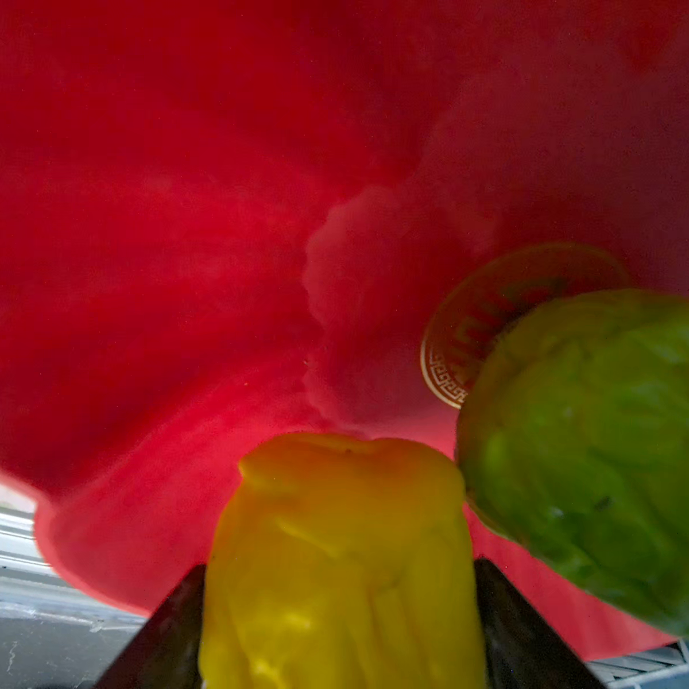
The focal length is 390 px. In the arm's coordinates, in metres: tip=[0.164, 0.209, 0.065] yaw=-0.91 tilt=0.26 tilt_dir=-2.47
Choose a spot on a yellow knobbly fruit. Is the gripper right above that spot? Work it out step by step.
Yellow knobbly fruit: pixel (341, 596)
Spot straight below the gripper: (331, 415)
Gap right in the image ≈ 0.002 m
Gap up in the image ≈ 0.027 m (as if seen from straight overhead; perspective puts the point's pixel below the landing spot)
Image right, in the arm's axes = (cos(yaw), sin(yaw)) = (cos(-0.91), sin(-0.91)) = (0.614, -0.790)
Image up, in the arm's axes = (-sin(yaw), cos(yaw)) = (0.790, 0.614)
Move = gap right · image right + gap up · image up = 0.002 · (0.614, -0.790) + 0.027 · (0.790, 0.614) = (0.023, 0.015) m
Goal = tip + move = (0.164, 0.209) + (0.023, 0.015) = (0.187, 0.224) m
Distance to move = √(0.023² + 0.015²) = 0.027 m
Lined up (within 0.02 m)? 0.027 ≥ 0.02, so no
